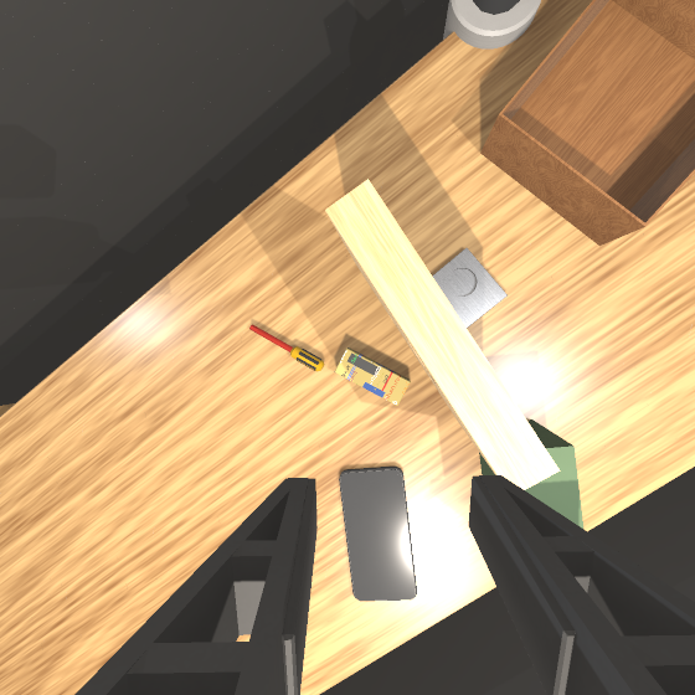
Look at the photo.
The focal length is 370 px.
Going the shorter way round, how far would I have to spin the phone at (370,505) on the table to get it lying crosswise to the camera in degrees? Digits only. 83
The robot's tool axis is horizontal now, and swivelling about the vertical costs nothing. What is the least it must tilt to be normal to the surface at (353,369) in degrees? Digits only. 90
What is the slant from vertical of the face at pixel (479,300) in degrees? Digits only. 90
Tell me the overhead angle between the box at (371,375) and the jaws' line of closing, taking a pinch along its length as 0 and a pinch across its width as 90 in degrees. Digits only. 28
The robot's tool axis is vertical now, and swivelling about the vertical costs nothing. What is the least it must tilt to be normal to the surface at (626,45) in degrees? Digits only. 0
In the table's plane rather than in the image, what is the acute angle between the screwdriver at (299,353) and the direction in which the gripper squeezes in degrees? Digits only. 29
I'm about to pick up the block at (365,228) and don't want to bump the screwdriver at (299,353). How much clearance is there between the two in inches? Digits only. 3.5
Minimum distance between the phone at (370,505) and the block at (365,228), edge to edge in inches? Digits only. 3.3
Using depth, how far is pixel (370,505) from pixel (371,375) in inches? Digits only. 5.9
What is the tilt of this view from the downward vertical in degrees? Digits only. 8
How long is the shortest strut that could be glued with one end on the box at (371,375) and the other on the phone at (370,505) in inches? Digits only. 2.8
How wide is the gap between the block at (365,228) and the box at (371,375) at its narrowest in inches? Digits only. 0.7
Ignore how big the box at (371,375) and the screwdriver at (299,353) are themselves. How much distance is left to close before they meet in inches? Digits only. 0.6
